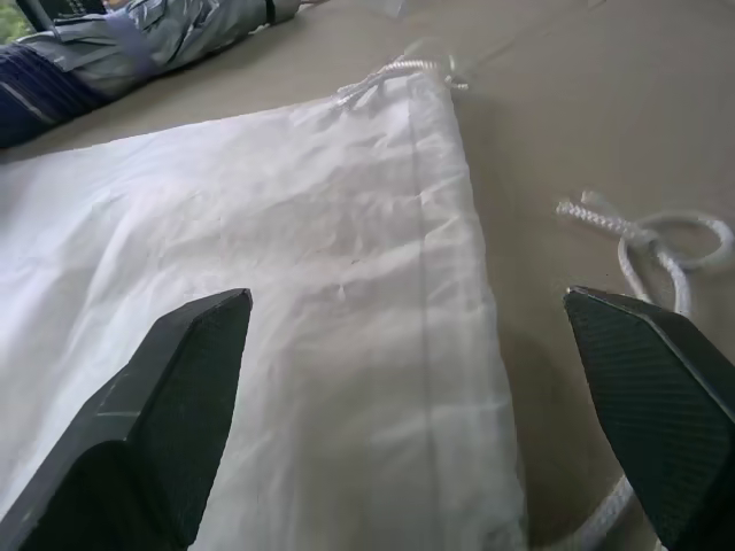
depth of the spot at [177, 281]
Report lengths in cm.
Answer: Its depth is about 15cm.
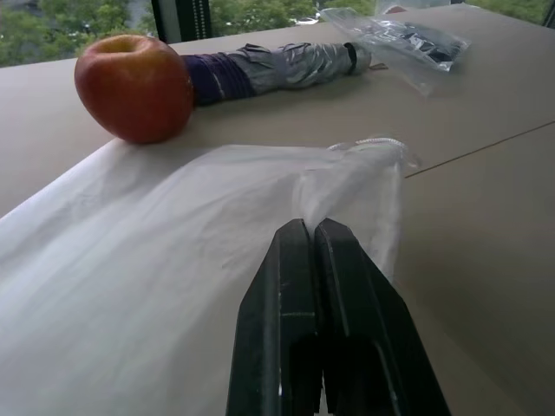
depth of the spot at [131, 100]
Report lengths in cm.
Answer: Its depth is about 25cm.
